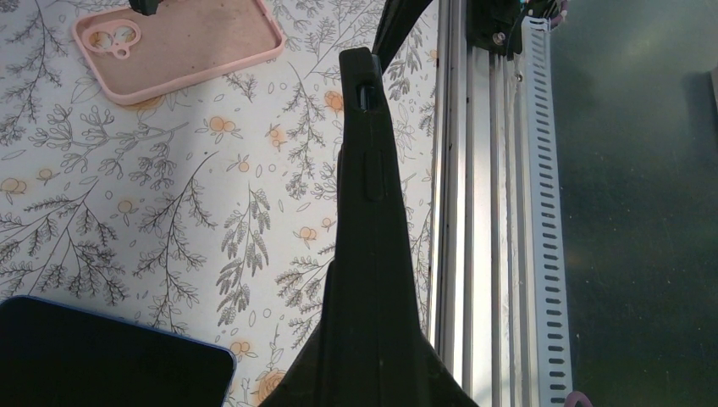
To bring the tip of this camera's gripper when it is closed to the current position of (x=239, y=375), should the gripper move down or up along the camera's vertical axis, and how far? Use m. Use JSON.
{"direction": "down", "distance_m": 0.089}

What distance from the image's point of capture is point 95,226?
25.5cm

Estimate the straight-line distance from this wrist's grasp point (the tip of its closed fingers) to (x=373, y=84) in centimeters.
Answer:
7.2

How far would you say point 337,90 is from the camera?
1.138ft

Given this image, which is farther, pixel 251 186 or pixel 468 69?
pixel 468 69

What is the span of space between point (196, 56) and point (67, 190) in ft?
0.469

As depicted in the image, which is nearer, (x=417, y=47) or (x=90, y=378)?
(x=90, y=378)

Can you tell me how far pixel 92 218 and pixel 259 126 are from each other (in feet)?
0.458

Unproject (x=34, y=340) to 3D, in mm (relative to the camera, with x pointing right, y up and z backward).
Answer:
(-199, -84, -222)

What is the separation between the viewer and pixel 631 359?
1.218 feet

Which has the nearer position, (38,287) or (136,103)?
(38,287)

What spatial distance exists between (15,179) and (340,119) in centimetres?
24.4

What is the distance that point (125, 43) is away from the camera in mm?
290

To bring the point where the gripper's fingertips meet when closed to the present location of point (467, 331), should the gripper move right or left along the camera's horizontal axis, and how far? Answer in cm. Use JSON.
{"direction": "right", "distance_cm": 9.4}

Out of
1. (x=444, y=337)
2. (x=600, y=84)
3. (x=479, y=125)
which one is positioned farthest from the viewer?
(x=600, y=84)

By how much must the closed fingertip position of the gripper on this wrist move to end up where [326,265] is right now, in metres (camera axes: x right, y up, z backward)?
(-0.030, -0.017, -0.206)

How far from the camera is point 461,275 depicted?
338mm

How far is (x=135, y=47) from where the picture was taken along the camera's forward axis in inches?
11.48

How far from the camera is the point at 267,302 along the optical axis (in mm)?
279

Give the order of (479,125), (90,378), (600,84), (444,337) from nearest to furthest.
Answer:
(90,378), (444,337), (479,125), (600,84)

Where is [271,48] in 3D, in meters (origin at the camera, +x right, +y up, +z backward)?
(-0.081, 0.140, -0.332)

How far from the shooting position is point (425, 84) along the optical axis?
383 mm

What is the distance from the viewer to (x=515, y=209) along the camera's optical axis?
0.374 metres

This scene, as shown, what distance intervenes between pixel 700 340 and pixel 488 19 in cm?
43.5

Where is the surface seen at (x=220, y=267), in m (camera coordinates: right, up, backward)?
(-0.105, -0.049, -0.274)

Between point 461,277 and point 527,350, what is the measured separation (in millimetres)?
92

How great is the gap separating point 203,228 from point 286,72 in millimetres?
158
